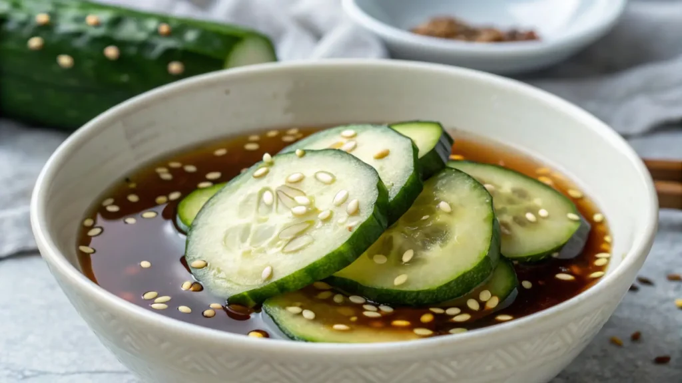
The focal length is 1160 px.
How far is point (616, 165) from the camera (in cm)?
29.1
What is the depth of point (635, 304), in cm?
30.7
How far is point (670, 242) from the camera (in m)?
0.340
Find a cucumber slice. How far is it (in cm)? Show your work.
Position in the image: (286, 225)
Opposite edges: (191, 268), (381, 183)
Apparent size = sqrt((381 - 191)**2 + (268 - 183)**2) = 208 px
True size ~ 4.6 cm
Depth = focal length * true size / apparent size = 1160 * 4.6 / 208 = 25.7 cm
